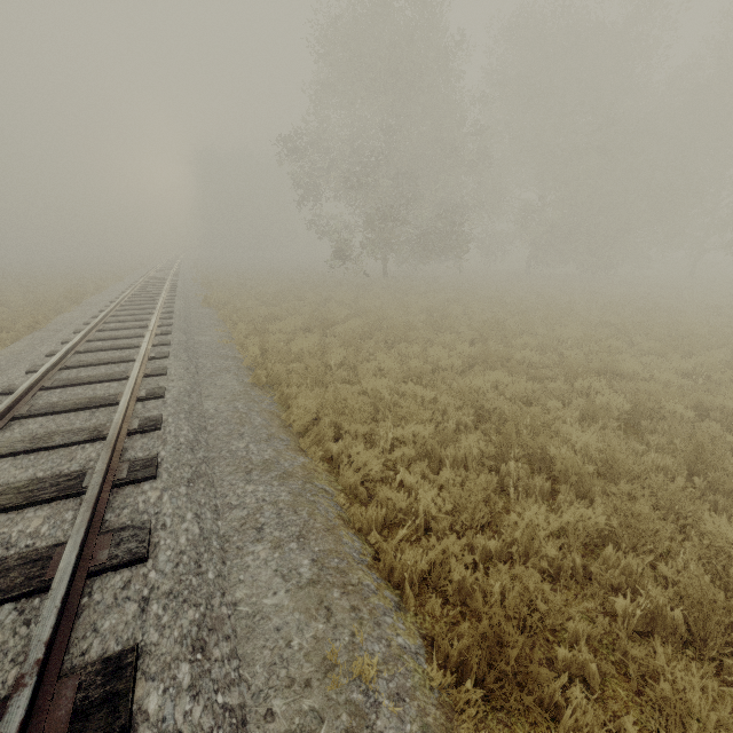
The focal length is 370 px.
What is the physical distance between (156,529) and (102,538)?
400mm

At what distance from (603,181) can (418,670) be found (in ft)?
108

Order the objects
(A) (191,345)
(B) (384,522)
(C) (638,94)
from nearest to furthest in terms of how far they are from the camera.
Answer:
(B) (384,522), (A) (191,345), (C) (638,94)

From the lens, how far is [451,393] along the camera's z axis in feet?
22.5

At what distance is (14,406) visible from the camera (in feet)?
18.1

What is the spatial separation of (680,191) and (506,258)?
86.7 ft

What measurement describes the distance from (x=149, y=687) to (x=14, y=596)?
1380 mm

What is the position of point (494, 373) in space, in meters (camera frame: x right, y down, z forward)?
(2.65, 0.15, 7.59)

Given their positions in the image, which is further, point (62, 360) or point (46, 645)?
point (62, 360)

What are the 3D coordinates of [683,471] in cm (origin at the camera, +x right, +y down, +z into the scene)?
(412, 136, 477)

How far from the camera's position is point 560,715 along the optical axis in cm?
256

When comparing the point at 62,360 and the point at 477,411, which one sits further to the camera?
the point at 62,360

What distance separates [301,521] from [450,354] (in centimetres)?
690

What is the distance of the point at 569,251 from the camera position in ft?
98.7

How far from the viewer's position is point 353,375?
8195mm

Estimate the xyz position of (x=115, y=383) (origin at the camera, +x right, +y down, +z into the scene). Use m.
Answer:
(-4.64, 0.31, 6.76)

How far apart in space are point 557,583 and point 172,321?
1236 cm

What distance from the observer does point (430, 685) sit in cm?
246

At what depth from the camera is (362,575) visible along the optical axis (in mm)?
3197

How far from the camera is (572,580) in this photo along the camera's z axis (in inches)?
144

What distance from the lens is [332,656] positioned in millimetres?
2424

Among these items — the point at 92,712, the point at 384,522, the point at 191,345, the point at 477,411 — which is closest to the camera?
the point at 92,712

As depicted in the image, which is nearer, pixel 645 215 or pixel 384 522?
pixel 384 522
